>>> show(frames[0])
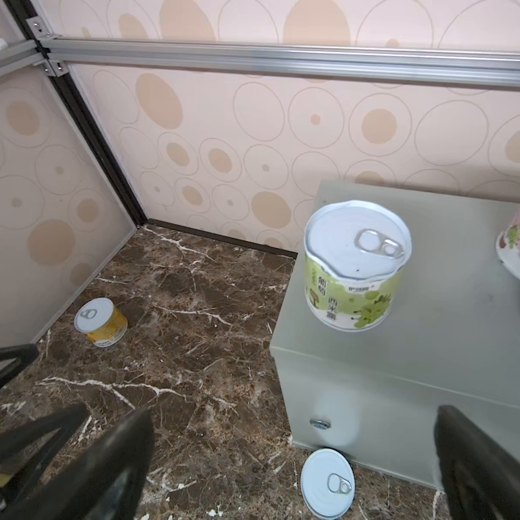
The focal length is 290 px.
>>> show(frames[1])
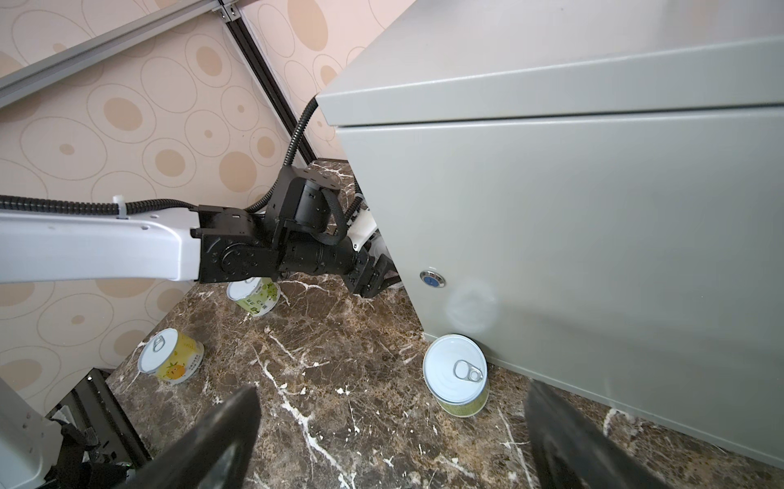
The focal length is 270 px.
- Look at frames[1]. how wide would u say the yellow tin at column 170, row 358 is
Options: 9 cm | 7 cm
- 9 cm
